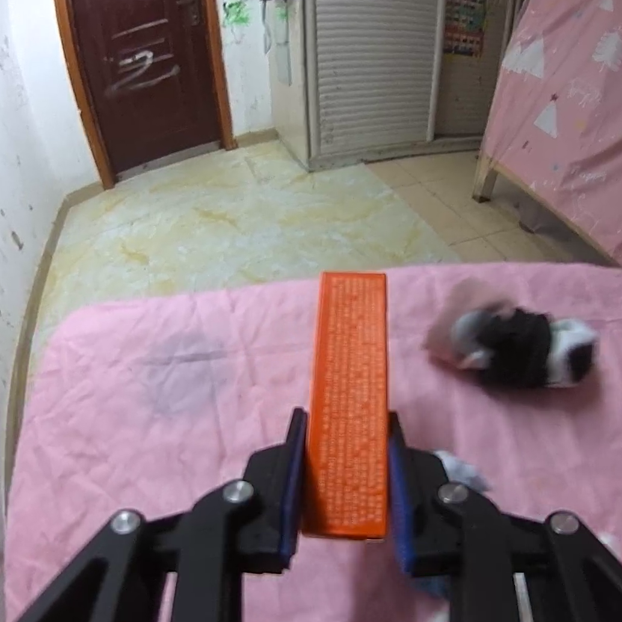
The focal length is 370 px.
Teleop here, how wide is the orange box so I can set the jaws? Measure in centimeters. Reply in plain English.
The physical width of the orange box comes out to 2.4 cm.

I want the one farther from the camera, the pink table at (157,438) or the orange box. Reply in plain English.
In terms of distance to the camera, between the pink table and the orange box the larger belongs to the pink table.

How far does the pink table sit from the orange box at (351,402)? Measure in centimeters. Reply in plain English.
The distance from the orange box to the pink table is 11.1 cm.

